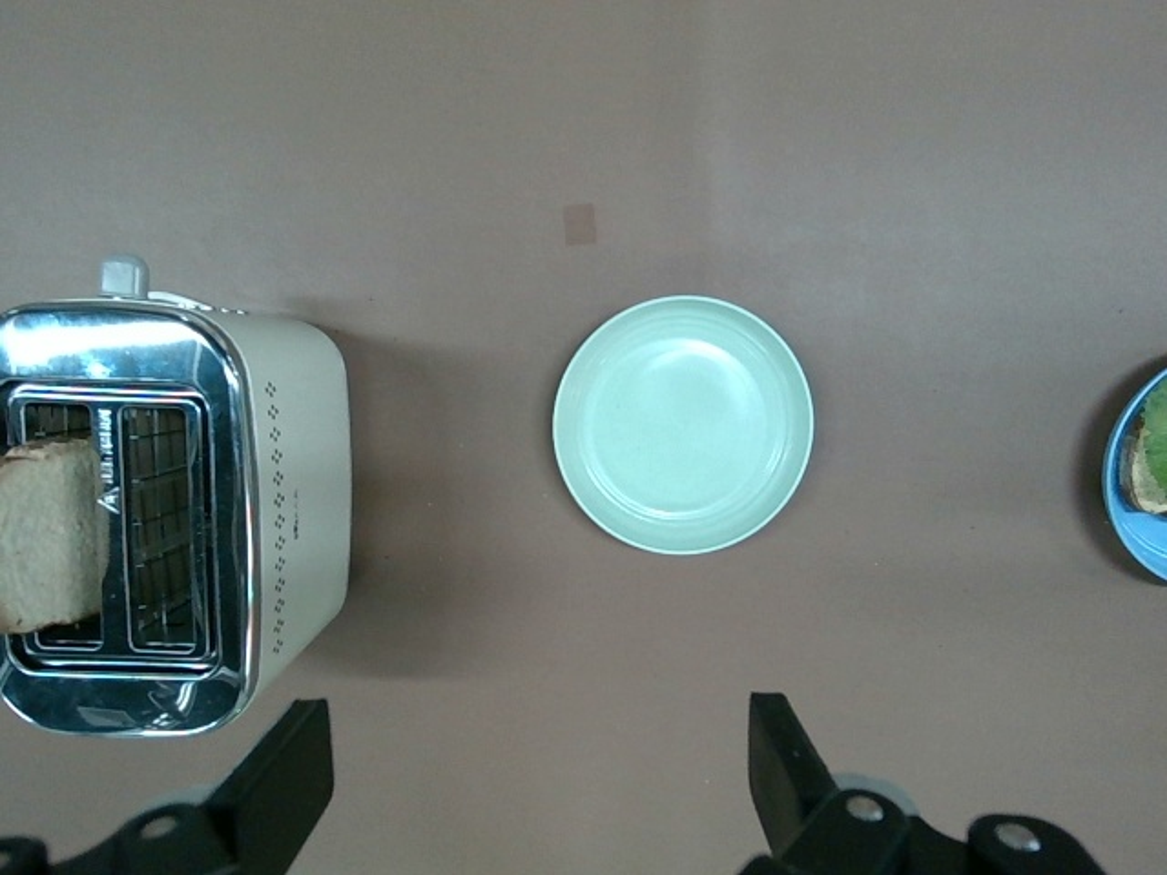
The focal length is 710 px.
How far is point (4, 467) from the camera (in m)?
0.357
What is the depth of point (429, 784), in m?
0.601
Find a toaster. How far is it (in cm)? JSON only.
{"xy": [212, 409], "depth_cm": 37.8}
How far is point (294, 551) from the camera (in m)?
0.444
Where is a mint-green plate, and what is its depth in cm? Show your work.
Pixel: (682, 429)
Edges: (553, 425), (812, 425)
Size in the image = 812 - 553 = 259 px
True size ≈ 19.9 cm
Depth = focal length * true size / size in the image = 710 * 19.9 / 259 = 54.6 cm
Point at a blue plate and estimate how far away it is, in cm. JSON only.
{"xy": [1140, 529], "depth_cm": 56.2}
